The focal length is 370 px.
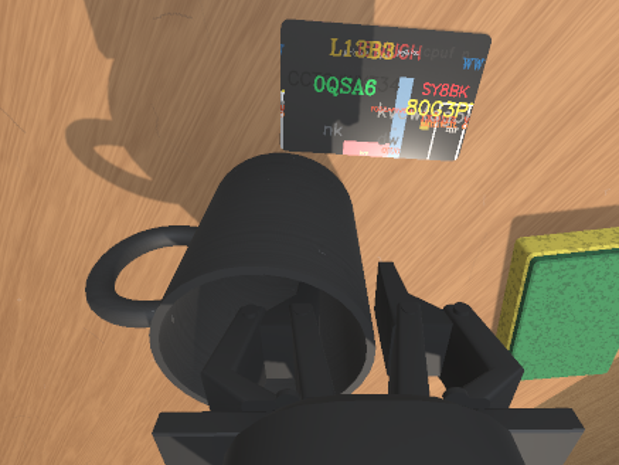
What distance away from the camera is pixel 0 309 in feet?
0.787

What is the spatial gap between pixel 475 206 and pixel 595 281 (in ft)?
0.239

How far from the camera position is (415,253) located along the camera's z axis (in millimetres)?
212

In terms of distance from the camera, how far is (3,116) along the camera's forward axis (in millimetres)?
175

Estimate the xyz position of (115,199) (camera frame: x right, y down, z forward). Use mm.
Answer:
(-100, -17, 197)

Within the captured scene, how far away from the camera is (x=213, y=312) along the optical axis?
170 mm

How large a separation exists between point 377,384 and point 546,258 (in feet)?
0.501

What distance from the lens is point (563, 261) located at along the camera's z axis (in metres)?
0.183

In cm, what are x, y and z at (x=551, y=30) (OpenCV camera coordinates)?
(9.8, -8.2, 15.2)

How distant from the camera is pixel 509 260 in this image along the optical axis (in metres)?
0.213

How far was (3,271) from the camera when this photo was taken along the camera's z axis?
22.3cm

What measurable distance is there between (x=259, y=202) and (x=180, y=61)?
0.074 m

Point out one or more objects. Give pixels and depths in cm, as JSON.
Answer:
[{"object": "card", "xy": [377, 88], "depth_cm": 16.4}, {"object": "mug", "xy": [251, 236], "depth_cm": 11.9}, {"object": "sponge", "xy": [574, 298], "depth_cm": 19.6}]

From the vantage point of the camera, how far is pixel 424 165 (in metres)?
0.184

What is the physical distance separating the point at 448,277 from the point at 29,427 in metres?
0.355
